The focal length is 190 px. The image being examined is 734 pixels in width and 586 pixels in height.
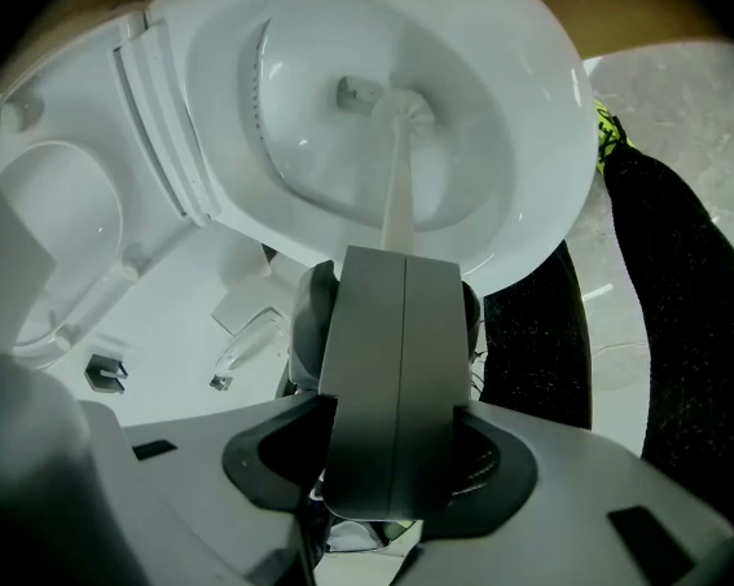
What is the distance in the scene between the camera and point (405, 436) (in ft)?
0.226

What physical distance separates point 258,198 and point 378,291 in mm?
314

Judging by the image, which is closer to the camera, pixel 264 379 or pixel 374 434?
pixel 374 434

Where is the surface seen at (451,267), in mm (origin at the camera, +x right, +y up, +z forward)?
(46, 15, 102)

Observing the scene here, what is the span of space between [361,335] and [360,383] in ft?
0.072

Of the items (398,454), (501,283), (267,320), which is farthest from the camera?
(267,320)

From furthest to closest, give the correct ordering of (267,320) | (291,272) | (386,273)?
1. (291,272)
2. (267,320)
3. (386,273)

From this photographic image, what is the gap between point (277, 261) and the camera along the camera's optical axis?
44.82 inches

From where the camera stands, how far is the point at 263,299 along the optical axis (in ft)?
3.160

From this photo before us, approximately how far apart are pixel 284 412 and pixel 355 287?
0.216 ft

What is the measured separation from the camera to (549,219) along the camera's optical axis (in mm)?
96

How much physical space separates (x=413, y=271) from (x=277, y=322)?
1059 millimetres

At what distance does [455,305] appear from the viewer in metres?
0.095

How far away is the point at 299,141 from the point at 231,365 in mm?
1089

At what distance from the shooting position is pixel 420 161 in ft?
0.884

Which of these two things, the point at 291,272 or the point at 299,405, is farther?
the point at 291,272

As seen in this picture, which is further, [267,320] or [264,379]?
[264,379]

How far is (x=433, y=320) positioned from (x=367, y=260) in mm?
47

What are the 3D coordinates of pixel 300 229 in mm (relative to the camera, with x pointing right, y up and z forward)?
(-99, 95, 282)

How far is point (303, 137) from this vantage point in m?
0.312

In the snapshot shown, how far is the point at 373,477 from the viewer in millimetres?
60

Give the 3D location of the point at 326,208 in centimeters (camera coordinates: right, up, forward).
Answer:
(-6.8, 14.0, 31.2)

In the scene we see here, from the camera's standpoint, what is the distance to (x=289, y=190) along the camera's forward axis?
319mm
